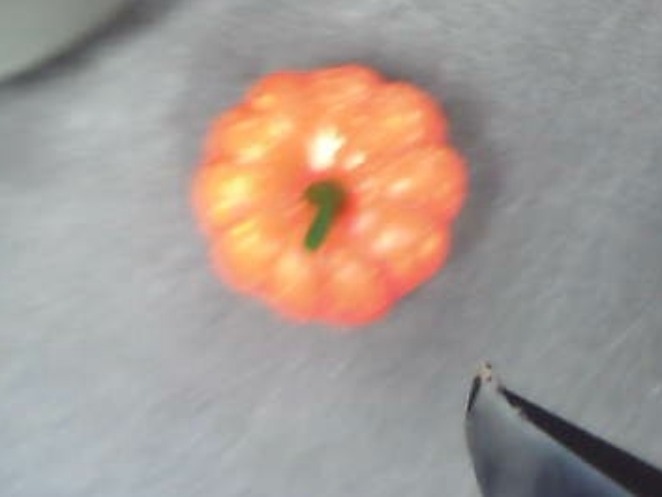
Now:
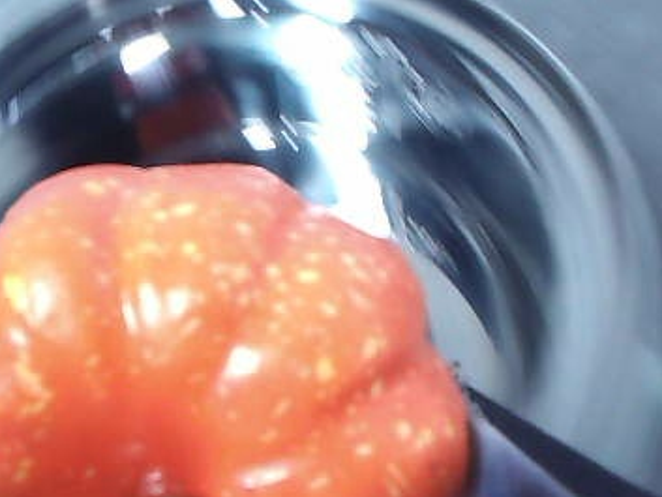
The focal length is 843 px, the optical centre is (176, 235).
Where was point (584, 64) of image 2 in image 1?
out of view
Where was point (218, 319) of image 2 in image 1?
moved
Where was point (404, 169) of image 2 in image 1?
out of view
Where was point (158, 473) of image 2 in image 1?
moved
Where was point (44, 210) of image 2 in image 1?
moved
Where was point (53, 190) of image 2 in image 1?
moved
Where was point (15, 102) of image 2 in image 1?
out of view
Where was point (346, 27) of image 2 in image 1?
out of view
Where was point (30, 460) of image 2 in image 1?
moved
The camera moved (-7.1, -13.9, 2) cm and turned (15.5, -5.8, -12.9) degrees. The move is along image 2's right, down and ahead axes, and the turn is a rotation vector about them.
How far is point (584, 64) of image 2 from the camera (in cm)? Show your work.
Match in image 1: out of view, so can't triangulate
Depth by eye ≈ 41.2 cm
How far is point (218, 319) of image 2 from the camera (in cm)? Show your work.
Match in image 1: it moved, so can't triangulate
Depth by eye ≈ 10.4 cm
